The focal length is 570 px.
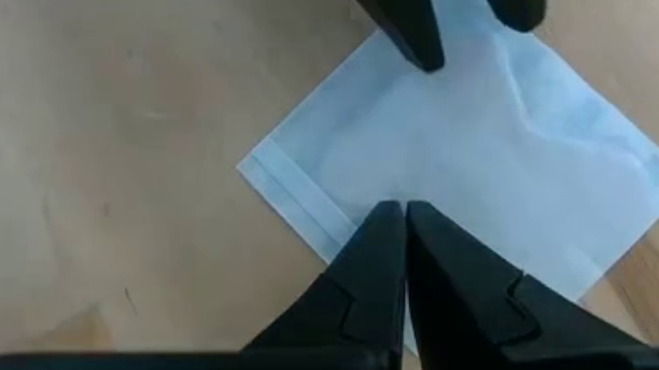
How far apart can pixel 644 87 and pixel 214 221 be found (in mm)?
83

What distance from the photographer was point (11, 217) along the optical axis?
0.11 metres

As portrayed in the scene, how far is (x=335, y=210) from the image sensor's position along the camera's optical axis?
0.11 meters

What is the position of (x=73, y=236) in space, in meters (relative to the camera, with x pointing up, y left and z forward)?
(-0.010, 0.048, 0.112)

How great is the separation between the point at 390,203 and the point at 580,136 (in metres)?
0.04

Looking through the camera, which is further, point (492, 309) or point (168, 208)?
point (168, 208)

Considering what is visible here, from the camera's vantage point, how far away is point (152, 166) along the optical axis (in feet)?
0.36

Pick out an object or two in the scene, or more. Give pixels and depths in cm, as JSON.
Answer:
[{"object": "plain white square packet", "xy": [480, 157], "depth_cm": 10.4}]

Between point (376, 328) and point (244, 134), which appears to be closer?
point (376, 328)

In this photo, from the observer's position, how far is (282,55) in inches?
4.27

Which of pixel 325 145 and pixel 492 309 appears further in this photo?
pixel 325 145

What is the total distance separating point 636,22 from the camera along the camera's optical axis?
3.99 inches

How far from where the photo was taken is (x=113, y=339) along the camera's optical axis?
0.361ft

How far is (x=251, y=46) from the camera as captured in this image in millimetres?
109

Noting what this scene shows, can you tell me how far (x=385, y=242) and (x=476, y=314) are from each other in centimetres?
2.3

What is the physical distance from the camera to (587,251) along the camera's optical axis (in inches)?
3.98

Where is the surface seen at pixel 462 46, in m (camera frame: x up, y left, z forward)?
(0.026, -0.025, 0.105)

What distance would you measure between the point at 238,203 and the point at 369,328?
0.169 ft
